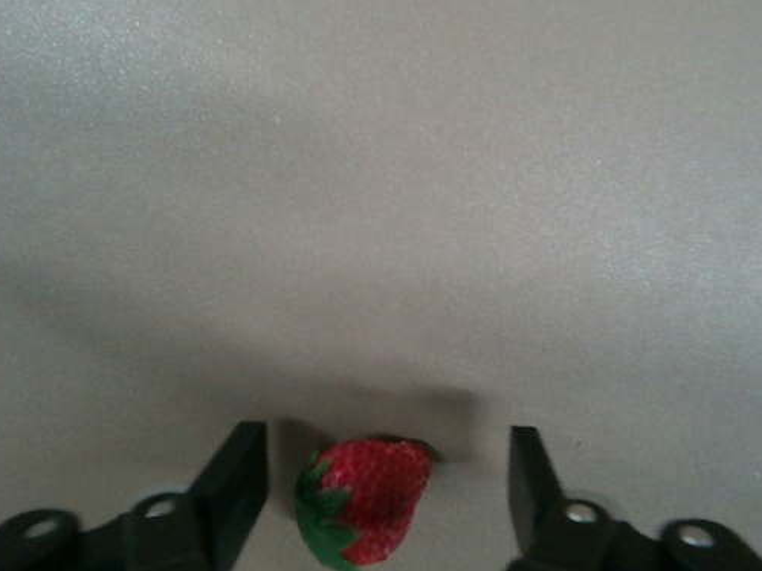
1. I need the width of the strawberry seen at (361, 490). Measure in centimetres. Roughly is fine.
Roughly 3 cm.
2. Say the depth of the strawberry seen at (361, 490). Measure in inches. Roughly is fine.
That's 6 in.
